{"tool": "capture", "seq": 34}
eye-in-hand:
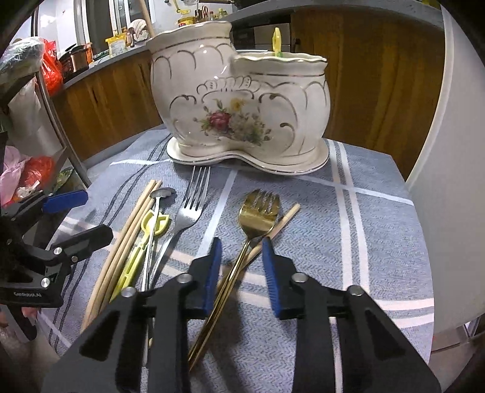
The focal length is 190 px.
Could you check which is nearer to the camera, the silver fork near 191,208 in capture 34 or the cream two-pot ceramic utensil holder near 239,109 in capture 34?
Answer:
The cream two-pot ceramic utensil holder, it seems.
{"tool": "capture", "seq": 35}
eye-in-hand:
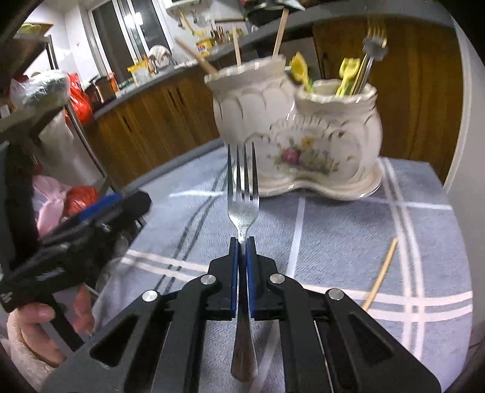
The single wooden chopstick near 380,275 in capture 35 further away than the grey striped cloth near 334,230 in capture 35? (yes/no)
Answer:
No
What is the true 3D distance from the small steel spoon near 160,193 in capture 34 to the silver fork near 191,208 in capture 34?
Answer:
I get 39 mm.
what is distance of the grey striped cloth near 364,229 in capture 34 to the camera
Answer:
136 mm.
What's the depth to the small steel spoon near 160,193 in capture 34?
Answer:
It's roughly 178 mm from the lens.
